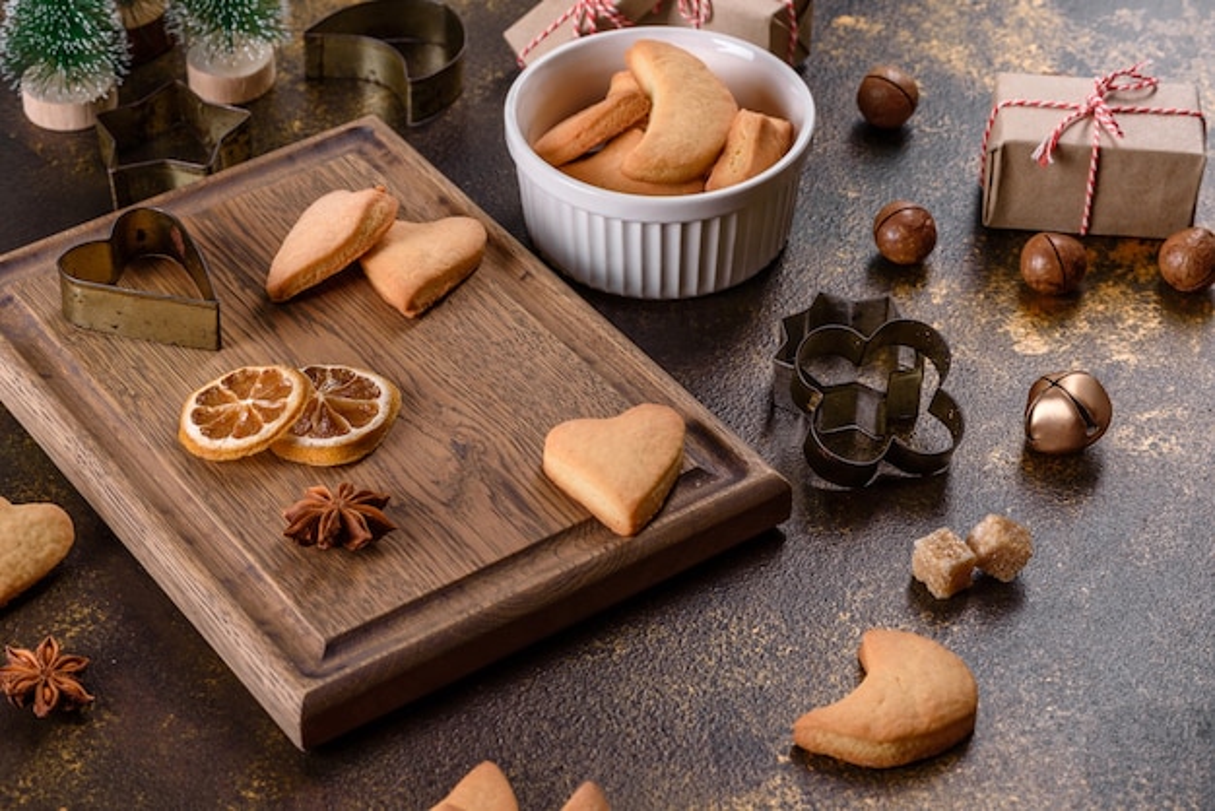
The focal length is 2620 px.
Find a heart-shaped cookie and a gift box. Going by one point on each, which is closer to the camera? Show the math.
Heart-shaped cookie: at (618, 462), depth ≈ 88.7 cm
Gift box: at (1093, 156), depth ≈ 100.6 cm
Compare the depths: 88.7 < 100.6
Closer: heart-shaped cookie
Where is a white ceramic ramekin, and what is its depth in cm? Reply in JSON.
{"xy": [656, 224], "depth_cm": 97.7}
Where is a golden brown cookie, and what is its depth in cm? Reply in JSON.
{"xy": [895, 705], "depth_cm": 84.1}
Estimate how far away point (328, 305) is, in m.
0.975
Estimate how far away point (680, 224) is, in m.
0.977
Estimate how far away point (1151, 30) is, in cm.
116.0
